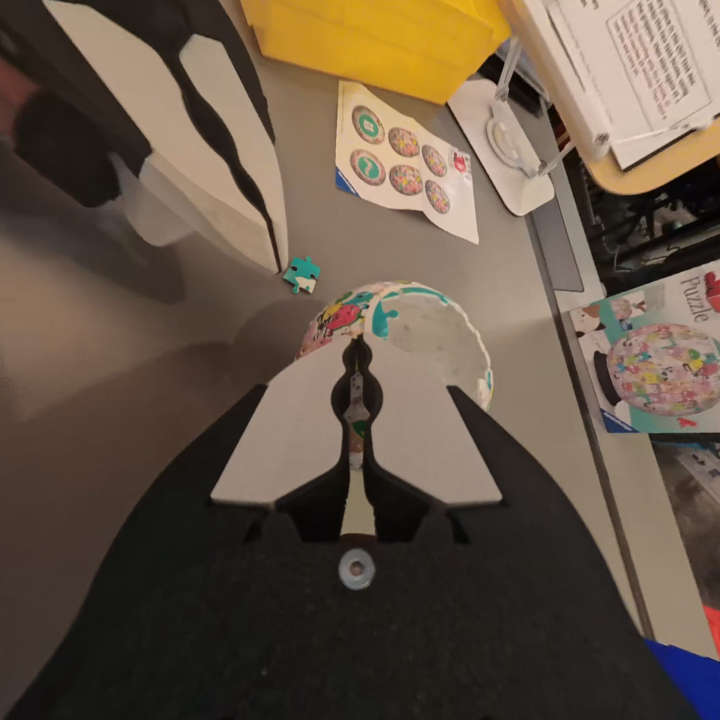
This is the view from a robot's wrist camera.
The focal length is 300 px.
pixel column 238, row 442 depth from viewpoint (cm) = 8
pixel column 309, row 108 depth from viewpoint (cm) = 32
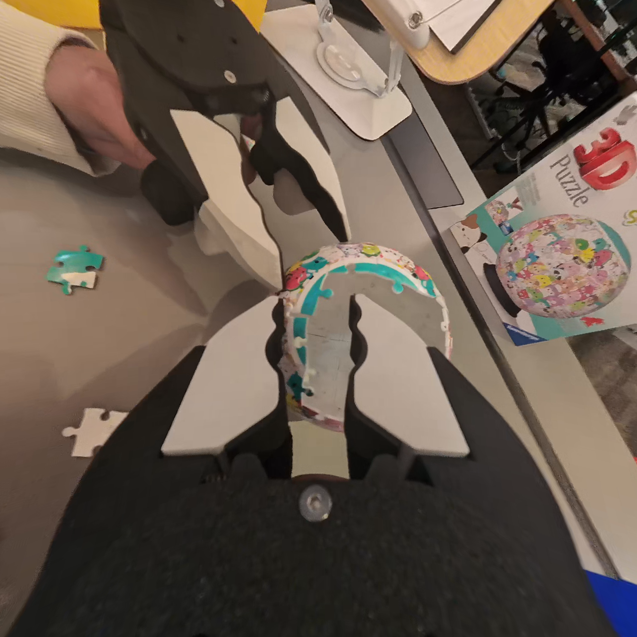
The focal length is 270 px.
pixel column 53, row 342 depth from viewpoint (cm) = 18
pixel column 83, row 212 depth from viewpoint (cm) = 21
